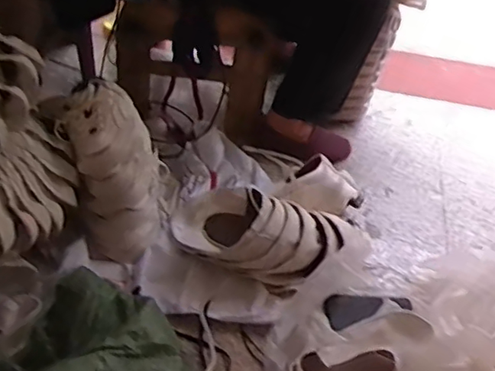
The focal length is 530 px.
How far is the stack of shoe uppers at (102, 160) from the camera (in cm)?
104.2
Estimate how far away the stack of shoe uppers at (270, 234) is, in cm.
100.9
